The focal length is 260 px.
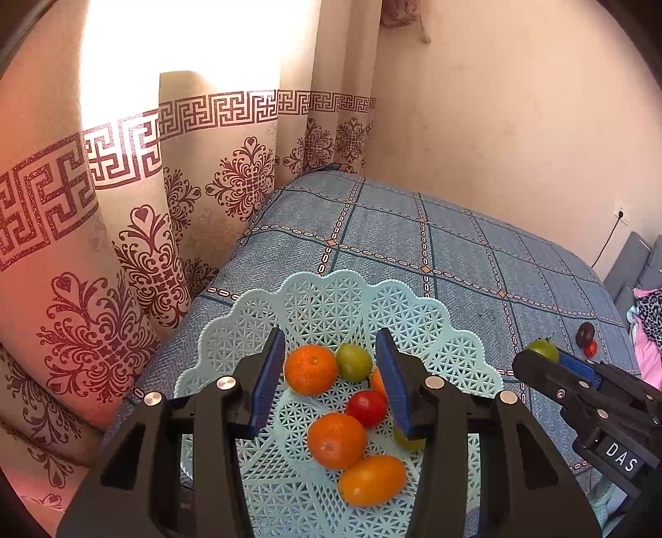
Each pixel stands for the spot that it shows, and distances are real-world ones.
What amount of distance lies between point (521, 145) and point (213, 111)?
3.970 feet

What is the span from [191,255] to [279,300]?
10.44 inches

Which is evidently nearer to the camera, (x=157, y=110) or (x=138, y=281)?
(x=157, y=110)

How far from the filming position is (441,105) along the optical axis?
0.840 metres

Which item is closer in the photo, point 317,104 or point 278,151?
point 278,151

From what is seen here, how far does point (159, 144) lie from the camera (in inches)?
5.63

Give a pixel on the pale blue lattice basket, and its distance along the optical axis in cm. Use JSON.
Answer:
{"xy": [323, 286], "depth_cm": 20.8}

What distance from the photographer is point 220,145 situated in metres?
0.302

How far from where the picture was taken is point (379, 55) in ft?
2.542

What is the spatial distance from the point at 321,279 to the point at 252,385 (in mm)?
133

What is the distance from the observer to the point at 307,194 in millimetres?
417

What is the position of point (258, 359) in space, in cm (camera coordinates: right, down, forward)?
(-2.7, 3.5, 9.3)

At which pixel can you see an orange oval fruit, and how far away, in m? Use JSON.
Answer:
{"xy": [371, 480], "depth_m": 0.110}

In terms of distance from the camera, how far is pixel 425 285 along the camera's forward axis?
29.4 centimetres

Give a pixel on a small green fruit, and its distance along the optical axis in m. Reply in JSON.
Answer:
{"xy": [353, 362], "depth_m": 0.186}

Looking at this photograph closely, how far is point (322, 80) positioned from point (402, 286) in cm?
51.1

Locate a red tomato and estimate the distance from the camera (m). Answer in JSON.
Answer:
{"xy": [366, 409], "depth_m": 0.155}

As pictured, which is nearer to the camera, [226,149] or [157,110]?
[157,110]

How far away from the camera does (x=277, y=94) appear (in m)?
0.303

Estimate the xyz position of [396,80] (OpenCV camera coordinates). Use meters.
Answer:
(0.291, -0.805, 0.832)

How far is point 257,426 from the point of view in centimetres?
6.5
